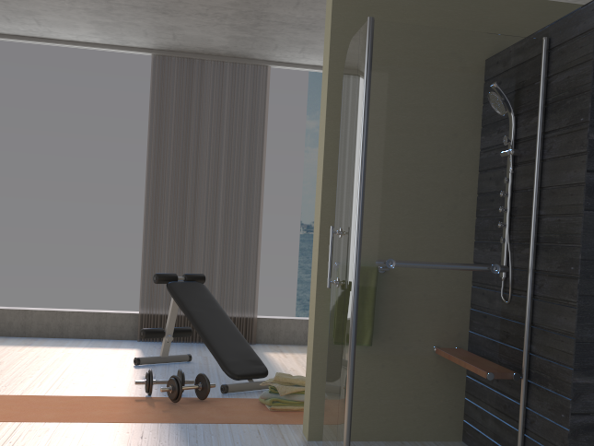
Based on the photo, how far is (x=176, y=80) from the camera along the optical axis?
26.1ft

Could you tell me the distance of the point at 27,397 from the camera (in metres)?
5.19

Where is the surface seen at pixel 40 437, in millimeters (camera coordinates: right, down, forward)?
(-1312, 1102, 4267)

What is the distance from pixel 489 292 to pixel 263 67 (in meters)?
4.92

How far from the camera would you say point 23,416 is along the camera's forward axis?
4.70 meters

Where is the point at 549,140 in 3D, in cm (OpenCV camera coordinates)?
(114, -37, 363)

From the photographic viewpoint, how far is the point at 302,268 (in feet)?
129

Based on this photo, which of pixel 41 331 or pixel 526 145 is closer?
pixel 526 145

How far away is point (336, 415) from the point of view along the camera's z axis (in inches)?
148

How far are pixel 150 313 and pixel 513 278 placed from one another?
16.1 feet

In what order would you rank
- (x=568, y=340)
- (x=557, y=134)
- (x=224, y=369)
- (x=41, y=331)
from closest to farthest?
1. (x=568, y=340)
2. (x=557, y=134)
3. (x=224, y=369)
4. (x=41, y=331)

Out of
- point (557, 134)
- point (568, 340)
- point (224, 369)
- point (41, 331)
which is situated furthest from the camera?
point (41, 331)

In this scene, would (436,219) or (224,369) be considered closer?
(436,219)

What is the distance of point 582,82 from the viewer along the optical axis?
3.34 meters

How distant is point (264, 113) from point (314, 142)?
3142 centimetres

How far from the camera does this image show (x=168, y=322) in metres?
6.60

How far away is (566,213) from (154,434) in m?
2.46

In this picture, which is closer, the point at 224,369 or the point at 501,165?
the point at 501,165

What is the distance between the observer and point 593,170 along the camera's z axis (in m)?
3.27

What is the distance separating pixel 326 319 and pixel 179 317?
382cm

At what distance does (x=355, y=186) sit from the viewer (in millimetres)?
3647

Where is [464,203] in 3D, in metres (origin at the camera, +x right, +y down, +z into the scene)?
(0.75, -0.09, 3.63)

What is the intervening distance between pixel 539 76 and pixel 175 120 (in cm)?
484
